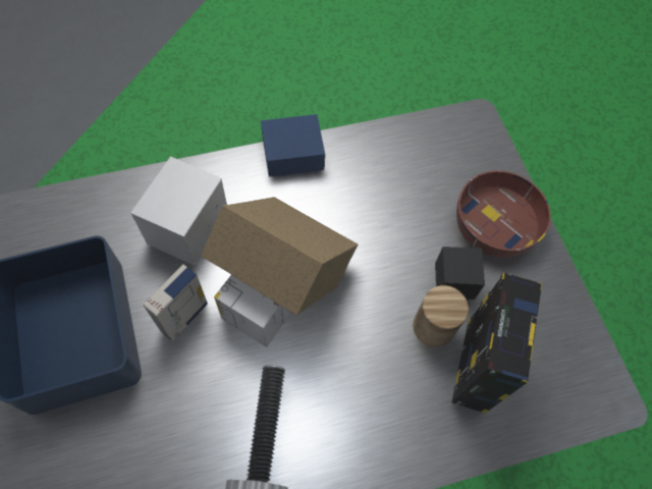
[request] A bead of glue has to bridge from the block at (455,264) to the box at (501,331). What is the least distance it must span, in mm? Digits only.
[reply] 21
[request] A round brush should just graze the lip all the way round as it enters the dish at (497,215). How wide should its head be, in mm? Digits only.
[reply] 86
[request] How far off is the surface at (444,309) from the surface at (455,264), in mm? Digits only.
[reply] 55
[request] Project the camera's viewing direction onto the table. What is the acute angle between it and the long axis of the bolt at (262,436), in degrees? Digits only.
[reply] 2
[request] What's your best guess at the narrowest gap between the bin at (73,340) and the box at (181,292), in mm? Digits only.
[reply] 22
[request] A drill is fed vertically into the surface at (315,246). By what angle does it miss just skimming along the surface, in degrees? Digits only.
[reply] 41
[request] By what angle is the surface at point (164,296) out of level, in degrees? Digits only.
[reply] 1
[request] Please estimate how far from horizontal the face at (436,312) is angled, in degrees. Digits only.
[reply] 0
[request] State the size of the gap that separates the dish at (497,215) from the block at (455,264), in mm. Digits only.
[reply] 13
